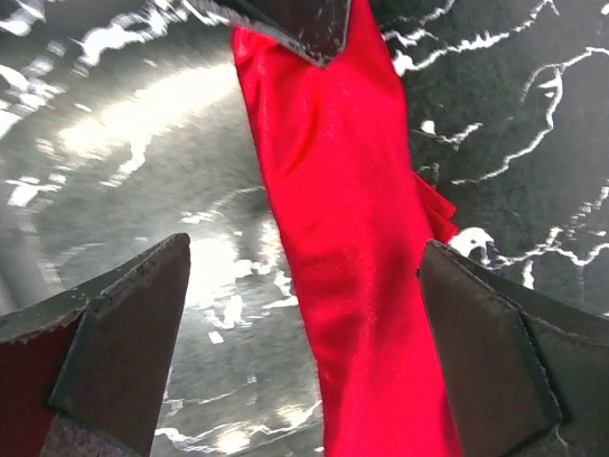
The red napkin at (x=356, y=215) closer than 0.53 inches to the fingertips? True or false?
false
